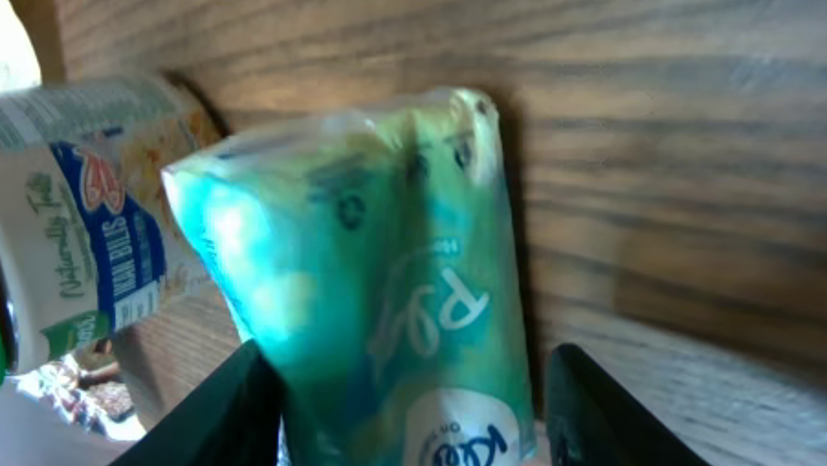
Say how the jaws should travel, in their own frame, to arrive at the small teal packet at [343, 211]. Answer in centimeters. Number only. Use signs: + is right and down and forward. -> (-1.2, -2.9, 0.0)
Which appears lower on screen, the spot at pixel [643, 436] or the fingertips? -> the spot at pixel [643, 436]
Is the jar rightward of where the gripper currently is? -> no
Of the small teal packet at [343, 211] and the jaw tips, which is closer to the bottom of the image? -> the jaw tips
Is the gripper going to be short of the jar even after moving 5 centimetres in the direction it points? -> no
